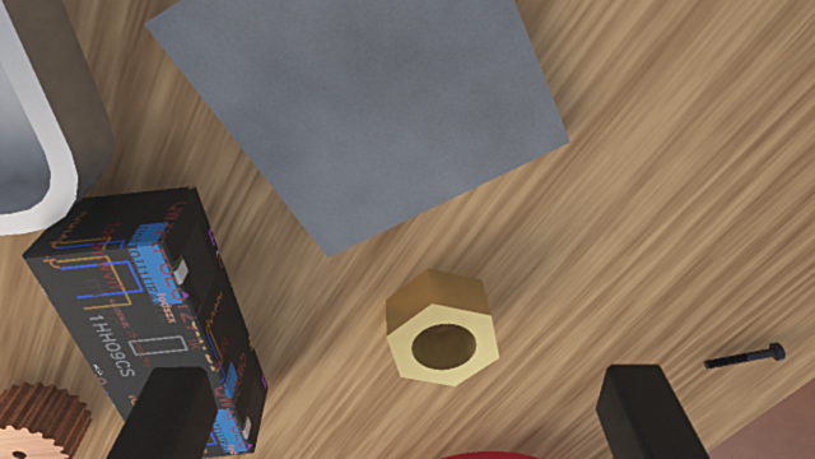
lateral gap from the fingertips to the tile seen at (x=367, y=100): 1.1 cm left
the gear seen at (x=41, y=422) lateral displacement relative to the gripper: 14.8 cm left
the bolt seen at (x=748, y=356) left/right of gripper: Right
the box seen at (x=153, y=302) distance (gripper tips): 8.7 cm
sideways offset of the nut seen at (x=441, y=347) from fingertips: 1.4 cm right
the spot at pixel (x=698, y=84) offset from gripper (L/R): 9.2 cm right
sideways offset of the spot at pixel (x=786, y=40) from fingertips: 11.5 cm right
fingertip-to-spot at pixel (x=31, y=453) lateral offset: 15.4 cm left
